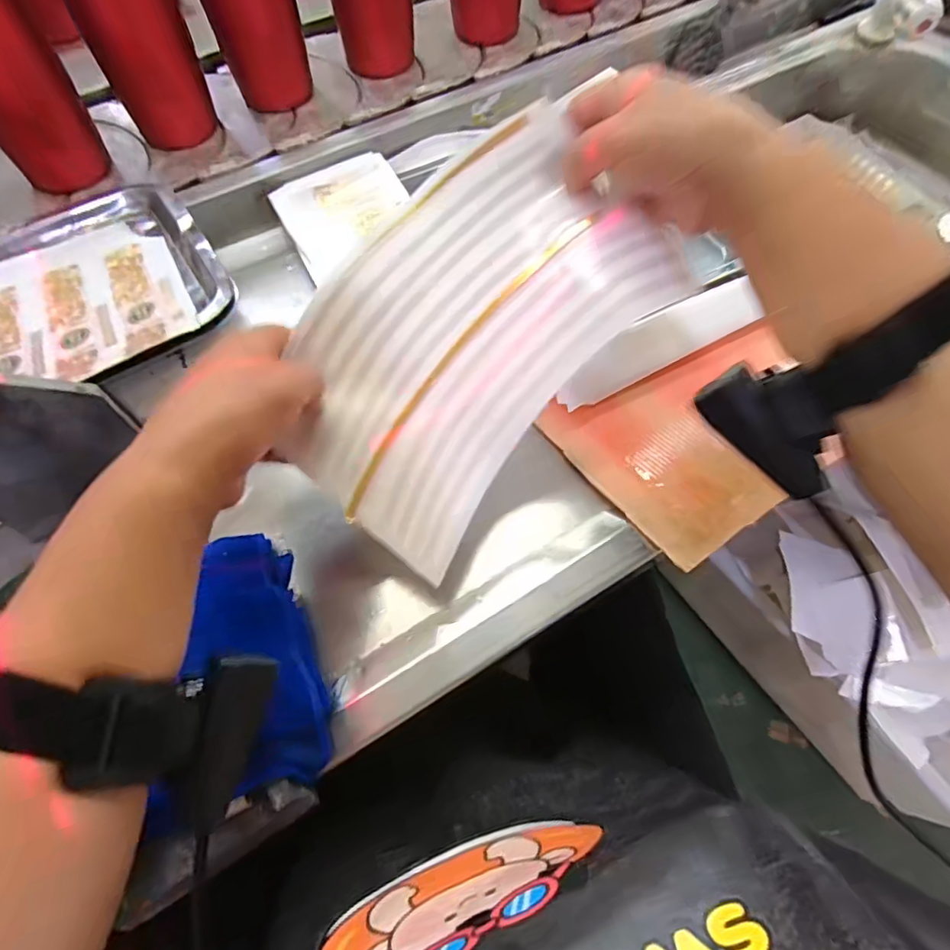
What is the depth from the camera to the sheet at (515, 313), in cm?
33.6
